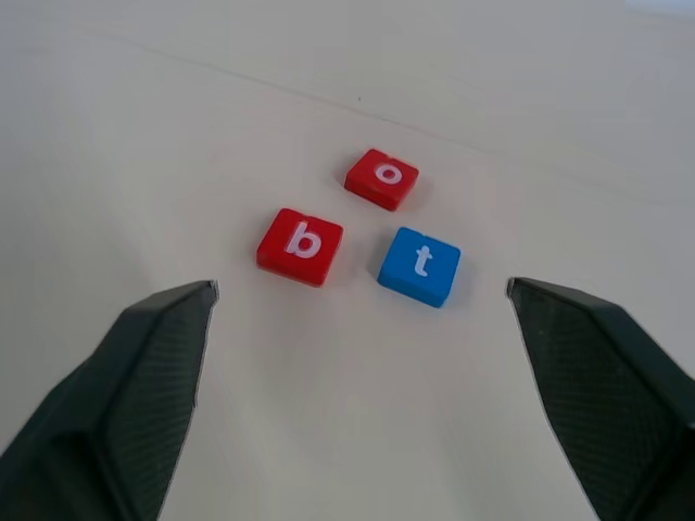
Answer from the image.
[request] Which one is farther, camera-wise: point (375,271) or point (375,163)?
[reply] point (375,163)
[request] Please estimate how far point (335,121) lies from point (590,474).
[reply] ~21.7 centimeters
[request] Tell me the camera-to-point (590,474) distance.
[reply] ~7.3 centimeters
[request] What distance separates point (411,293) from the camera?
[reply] ~18.2 centimeters
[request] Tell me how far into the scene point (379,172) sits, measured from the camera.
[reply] ~21.6 centimeters
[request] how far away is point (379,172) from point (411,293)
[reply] ~6.8 centimeters
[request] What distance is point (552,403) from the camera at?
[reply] ~8.5 centimeters
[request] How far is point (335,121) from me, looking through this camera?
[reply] ~24.9 centimeters
